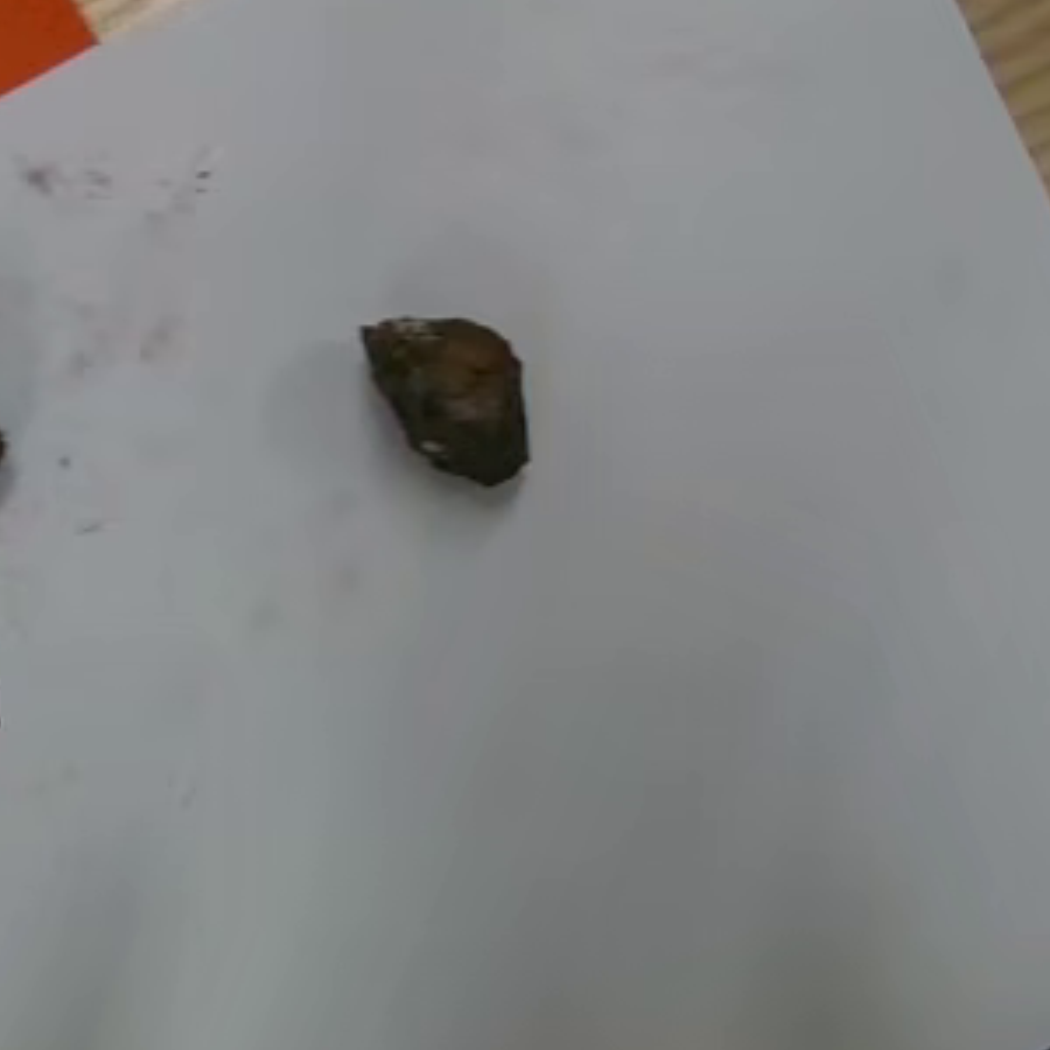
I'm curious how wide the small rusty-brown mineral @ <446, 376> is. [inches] ~0.7 in
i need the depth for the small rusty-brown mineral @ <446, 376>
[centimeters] ~18.7 cm
